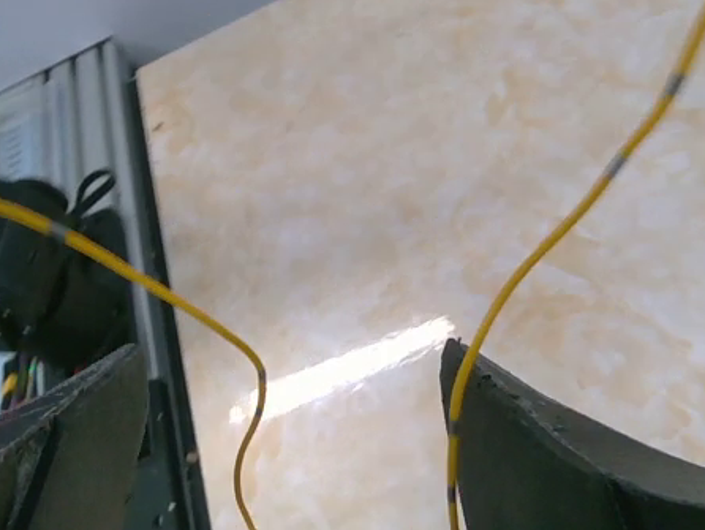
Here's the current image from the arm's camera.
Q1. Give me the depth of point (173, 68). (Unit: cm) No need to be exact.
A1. Around 54 cm

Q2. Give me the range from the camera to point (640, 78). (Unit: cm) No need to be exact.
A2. Around 40 cm

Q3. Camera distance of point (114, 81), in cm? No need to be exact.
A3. Around 55 cm

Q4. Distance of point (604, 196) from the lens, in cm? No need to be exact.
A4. Around 37 cm

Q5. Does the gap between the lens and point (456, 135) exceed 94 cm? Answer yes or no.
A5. No

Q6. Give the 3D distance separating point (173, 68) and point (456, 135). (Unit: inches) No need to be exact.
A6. Around 11 in

